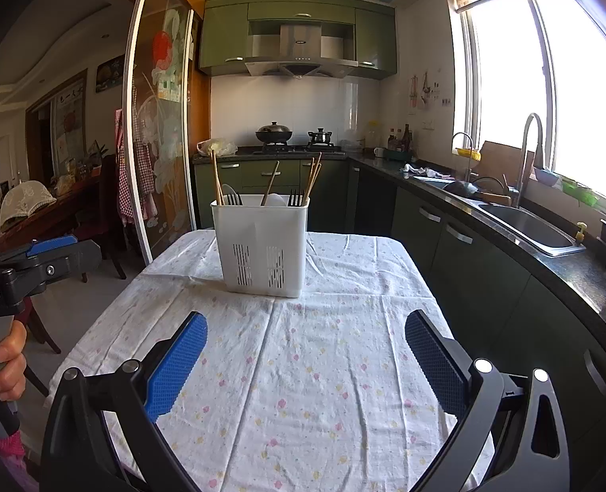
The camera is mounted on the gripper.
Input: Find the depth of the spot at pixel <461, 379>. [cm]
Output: Depth: 5.9 centimeters.
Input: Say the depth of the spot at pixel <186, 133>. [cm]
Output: Around 158.8 centimeters.
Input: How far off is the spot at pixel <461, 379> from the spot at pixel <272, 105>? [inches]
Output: About 98.9 inches, straight-line.
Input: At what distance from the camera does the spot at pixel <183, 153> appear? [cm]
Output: Roughly 162.2 centimeters from the viewpoint.
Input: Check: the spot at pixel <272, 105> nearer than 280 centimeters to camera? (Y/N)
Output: Y
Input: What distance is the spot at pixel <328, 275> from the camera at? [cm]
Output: 46.3 centimeters.
